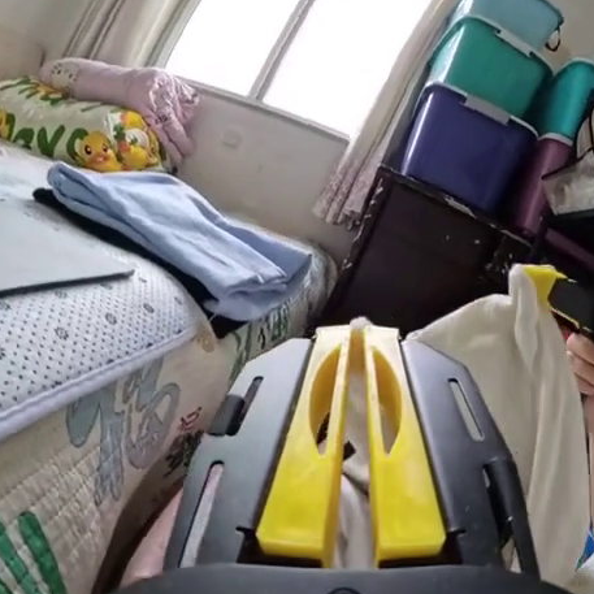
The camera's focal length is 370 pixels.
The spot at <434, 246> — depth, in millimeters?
1575mm

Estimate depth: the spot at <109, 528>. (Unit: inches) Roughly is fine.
14in

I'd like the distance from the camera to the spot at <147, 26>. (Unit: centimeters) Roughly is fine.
243cm

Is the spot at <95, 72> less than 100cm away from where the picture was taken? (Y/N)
N

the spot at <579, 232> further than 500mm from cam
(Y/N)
Y

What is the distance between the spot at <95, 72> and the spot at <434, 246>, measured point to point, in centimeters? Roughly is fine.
233cm

